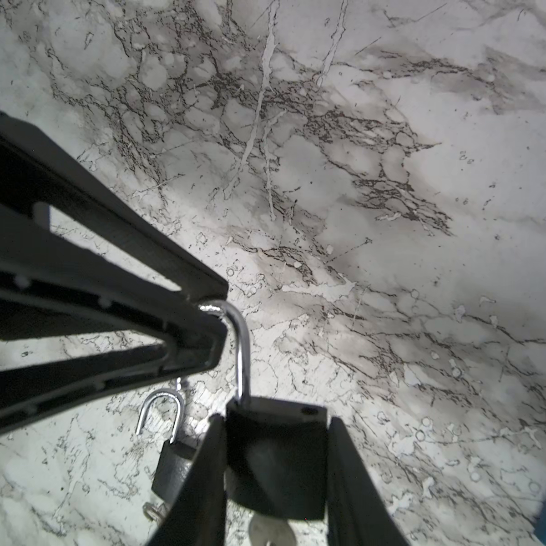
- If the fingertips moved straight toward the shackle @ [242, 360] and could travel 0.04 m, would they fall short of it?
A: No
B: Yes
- A: No
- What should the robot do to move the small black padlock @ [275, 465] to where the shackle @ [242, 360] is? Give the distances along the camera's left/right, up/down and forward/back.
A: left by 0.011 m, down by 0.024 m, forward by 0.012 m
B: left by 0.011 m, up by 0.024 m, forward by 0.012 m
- B: left by 0.011 m, up by 0.024 m, forward by 0.012 m
